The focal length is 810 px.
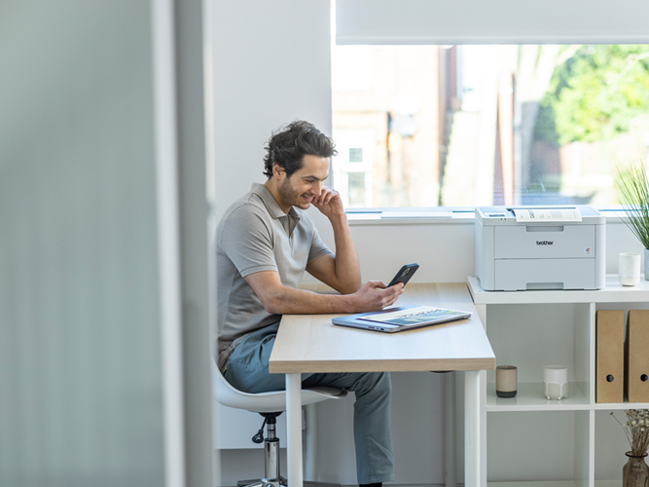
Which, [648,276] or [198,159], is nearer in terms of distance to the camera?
[198,159]

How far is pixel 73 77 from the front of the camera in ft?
2.65

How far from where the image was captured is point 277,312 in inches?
102

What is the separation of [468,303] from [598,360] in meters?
0.51

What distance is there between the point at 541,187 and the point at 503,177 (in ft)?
0.52

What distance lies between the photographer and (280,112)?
3007 millimetres

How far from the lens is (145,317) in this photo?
0.83m

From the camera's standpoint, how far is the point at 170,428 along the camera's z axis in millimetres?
848

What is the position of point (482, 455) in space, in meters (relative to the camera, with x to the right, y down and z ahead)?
(0.51, 0.69, 2.62)

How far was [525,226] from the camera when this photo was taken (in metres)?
2.72

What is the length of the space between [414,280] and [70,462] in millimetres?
2374

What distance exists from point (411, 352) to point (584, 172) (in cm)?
154

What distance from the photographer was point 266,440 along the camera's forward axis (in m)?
2.75

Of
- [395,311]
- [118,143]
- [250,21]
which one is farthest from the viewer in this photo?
[250,21]

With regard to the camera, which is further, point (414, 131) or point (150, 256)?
point (414, 131)

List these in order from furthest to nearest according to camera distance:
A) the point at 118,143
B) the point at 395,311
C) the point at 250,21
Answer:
the point at 250,21 → the point at 395,311 → the point at 118,143

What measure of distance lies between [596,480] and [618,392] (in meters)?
0.61

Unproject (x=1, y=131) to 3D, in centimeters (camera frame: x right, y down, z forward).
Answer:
(-32, -11, 81)

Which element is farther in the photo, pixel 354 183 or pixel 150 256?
pixel 354 183

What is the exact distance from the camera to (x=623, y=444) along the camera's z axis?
126 inches

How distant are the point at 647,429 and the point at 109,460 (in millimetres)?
2507

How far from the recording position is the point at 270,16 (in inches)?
117

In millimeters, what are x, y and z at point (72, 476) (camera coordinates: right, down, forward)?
(-264, 244, 849)
